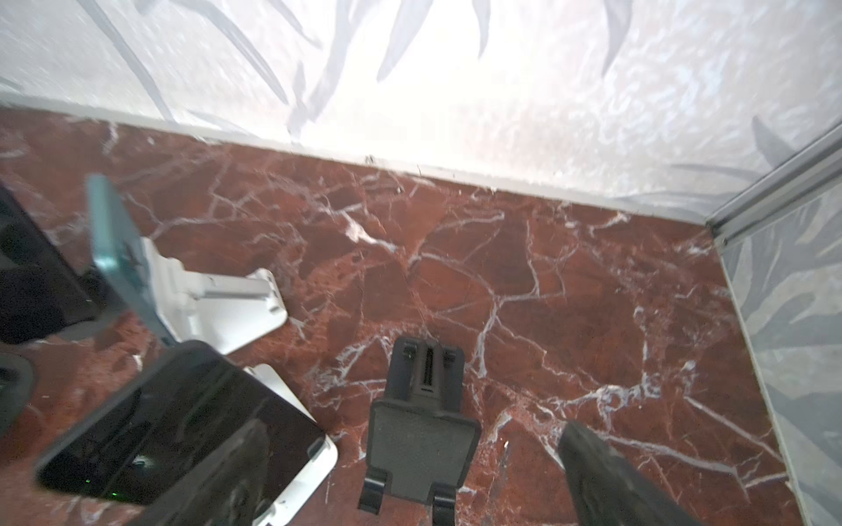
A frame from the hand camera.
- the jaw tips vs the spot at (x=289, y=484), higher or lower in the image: higher
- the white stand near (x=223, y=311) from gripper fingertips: 276 millimetres
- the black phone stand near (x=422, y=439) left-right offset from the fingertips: right by 6 millimetres
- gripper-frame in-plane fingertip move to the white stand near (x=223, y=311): left by 190 millimetres; down by 83 millimetres
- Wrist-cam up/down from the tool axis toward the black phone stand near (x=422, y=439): down
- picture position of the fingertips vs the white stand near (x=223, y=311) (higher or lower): lower
